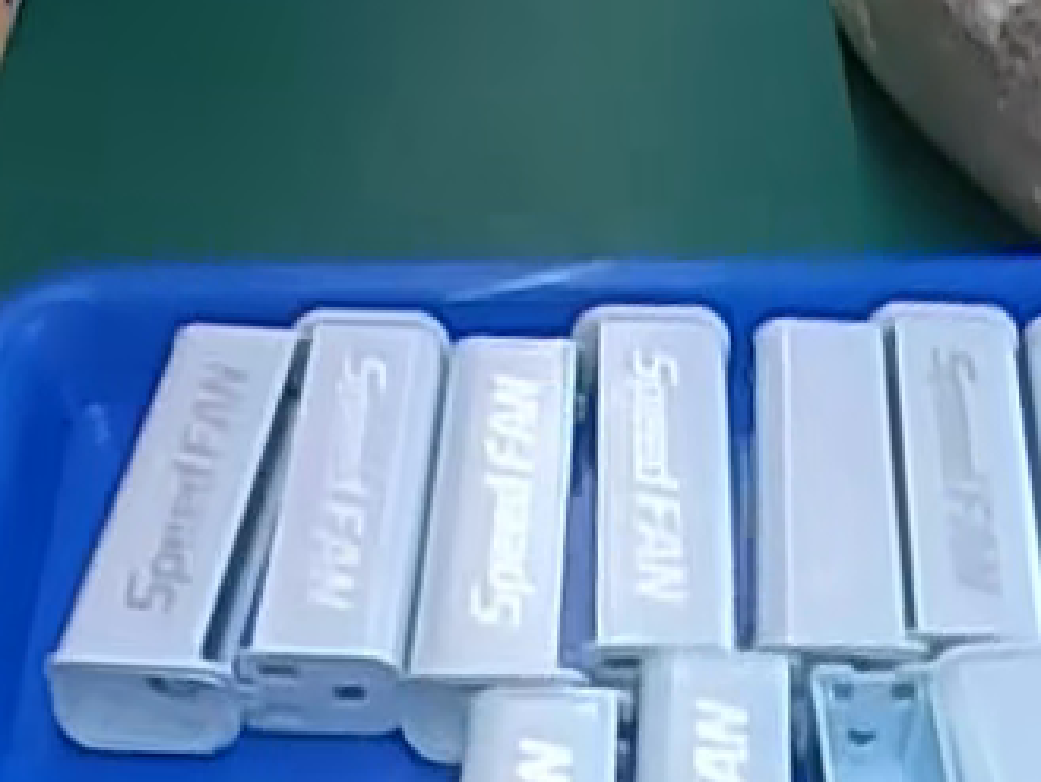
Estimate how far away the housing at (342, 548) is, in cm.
45.7
